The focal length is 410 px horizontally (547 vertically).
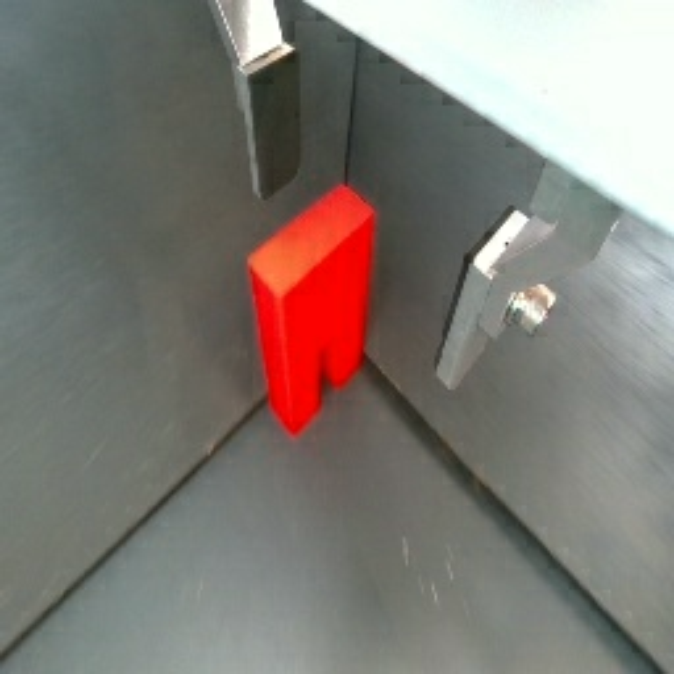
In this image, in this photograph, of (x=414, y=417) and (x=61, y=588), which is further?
(x=414, y=417)

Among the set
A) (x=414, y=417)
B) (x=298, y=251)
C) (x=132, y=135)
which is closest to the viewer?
(x=298, y=251)

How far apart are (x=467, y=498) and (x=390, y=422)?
2.25 inches

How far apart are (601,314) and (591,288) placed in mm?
12

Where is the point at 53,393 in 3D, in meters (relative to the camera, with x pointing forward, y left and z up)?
(0.206, 0.138, -0.020)

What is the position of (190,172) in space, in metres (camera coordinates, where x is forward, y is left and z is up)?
(0.236, 0.079, 0.072)

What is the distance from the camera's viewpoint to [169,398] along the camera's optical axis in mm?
236

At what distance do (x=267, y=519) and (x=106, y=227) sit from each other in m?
0.148

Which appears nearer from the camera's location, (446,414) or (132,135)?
(132,135)

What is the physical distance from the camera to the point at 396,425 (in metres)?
0.267

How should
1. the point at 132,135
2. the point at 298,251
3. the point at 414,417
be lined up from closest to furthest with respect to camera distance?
the point at 298,251 → the point at 132,135 → the point at 414,417

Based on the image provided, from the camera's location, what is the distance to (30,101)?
7.71 inches

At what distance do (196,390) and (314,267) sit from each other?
0.100 metres

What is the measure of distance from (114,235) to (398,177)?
0.568 feet

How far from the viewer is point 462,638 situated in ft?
0.691

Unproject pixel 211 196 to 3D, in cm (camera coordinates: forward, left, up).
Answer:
(24.3, 6.9, 6.4)

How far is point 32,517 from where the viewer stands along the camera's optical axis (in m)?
0.203

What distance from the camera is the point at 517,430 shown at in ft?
0.754

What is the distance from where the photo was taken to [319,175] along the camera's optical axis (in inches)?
11.11

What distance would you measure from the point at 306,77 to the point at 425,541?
22.6 cm

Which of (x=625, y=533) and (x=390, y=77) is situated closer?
(x=625, y=533)

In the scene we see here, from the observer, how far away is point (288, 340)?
20.3 cm

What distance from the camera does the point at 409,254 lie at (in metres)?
0.266
